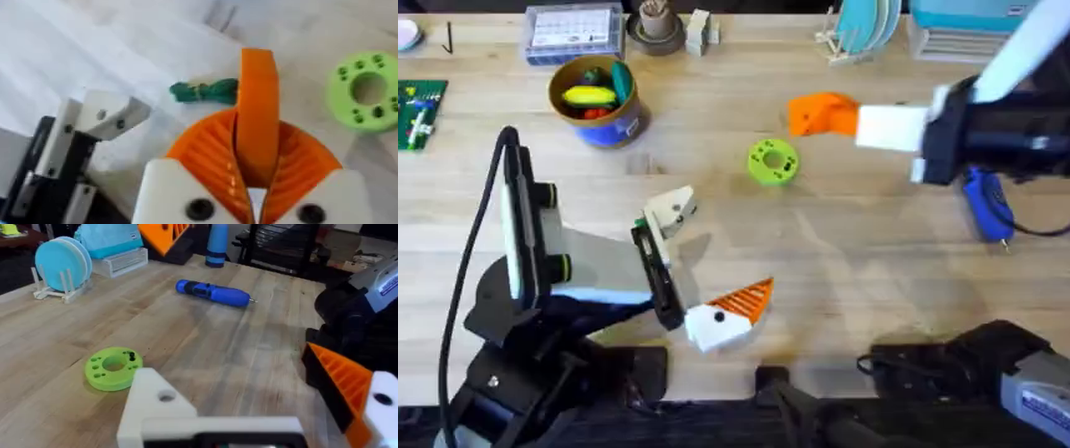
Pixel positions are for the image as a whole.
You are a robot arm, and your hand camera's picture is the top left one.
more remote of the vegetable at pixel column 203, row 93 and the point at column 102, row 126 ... the vegetable at pixel column 203, row 93
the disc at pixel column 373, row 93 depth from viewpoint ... 39.9 centimetres
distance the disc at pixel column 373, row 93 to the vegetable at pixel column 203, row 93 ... 21.1 centimetres
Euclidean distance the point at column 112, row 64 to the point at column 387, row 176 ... 45.8 centimetres
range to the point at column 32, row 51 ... 78.9 centimetres
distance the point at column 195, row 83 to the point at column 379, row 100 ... 25.3 centimetres
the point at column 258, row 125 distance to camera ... 15.1 centimetres
